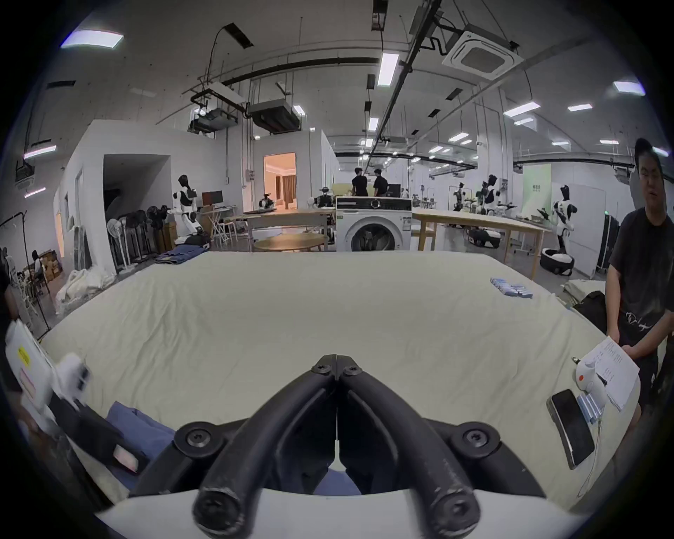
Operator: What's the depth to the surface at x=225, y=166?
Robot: 505 cm
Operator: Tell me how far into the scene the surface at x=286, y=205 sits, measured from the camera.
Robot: 675 cm
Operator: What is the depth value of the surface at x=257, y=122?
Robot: 424 cm
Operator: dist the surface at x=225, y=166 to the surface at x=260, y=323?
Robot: 657 cm
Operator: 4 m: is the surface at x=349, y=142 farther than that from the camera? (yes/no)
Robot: Yes
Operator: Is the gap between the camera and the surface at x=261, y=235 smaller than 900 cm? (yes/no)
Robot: Yes
